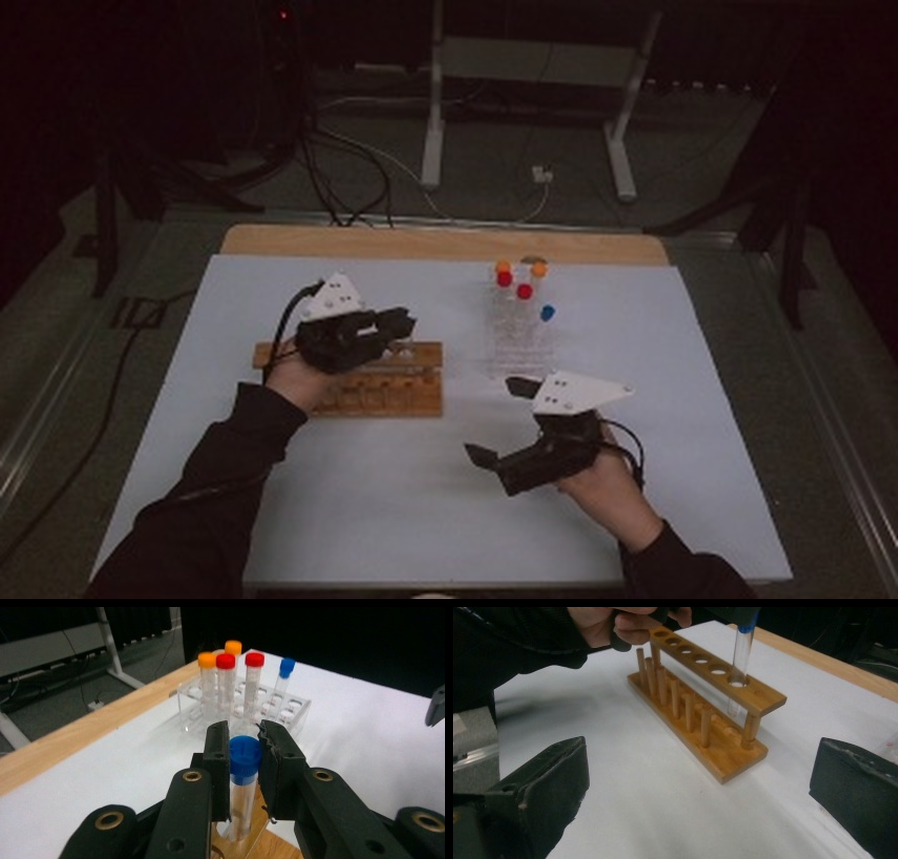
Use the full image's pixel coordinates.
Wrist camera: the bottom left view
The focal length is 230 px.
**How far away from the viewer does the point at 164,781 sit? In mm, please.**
273 mm.

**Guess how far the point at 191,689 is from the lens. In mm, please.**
304 mm.

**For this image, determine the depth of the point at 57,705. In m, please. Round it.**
1.45 m.

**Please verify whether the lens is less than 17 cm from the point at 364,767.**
No.

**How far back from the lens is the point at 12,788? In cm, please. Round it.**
28 cm.

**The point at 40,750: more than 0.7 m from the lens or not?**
No.

